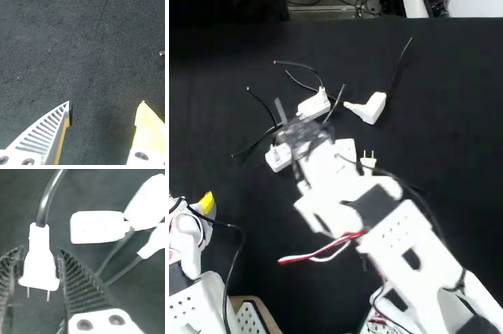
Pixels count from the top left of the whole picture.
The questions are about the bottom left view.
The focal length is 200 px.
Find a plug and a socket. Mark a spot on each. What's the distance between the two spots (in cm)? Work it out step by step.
Plug: pixel (38, 267), depth ≈ 12.0 cm
Socket: pixel (97, 227), depth ≈ 19.0 cm
Offset across the image ≈ 5.5 cm
Depth offset = 19.0 - 12.0 = 7.0 cm
Distance = √(offset across the image² + depth offset²) = √(5.5² + 7.0²) = 8.9 cm
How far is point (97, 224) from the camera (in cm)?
19.1
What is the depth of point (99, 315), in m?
0.08
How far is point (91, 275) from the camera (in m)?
0.10
